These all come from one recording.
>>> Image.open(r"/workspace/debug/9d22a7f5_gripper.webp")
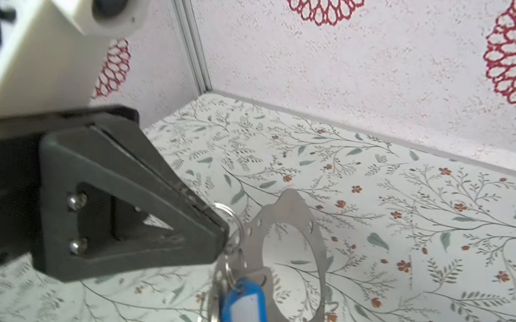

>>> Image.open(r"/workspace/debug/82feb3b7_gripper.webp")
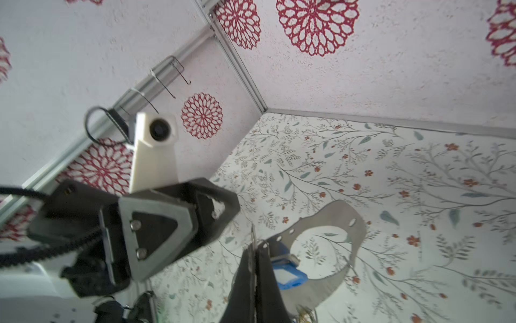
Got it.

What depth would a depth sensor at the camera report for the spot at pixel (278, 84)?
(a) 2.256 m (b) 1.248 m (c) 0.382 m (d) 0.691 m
(d) 0.691 m
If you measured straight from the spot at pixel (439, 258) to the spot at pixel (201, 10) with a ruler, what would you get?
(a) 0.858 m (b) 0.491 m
(a) 0.858 m
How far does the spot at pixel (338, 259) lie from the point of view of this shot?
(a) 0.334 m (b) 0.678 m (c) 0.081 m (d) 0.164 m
(a) 0.334 m
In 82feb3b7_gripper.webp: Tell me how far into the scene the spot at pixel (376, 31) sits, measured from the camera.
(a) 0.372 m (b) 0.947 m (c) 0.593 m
(a) 0.372 m
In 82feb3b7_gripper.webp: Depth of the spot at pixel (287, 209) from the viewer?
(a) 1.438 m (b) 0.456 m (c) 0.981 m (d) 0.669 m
(b) 0.456 m
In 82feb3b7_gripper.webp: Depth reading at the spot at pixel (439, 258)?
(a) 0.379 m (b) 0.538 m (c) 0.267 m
(c) 0.267 m
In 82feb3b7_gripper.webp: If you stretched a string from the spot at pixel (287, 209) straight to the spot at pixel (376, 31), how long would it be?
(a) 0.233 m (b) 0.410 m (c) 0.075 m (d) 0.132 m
(b) 0.410 m
